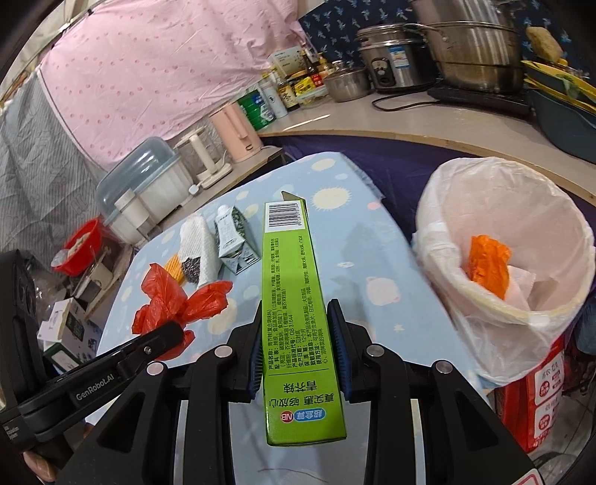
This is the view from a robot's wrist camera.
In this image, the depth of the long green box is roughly 10.4 cm.
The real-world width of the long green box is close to 2.8 cm.
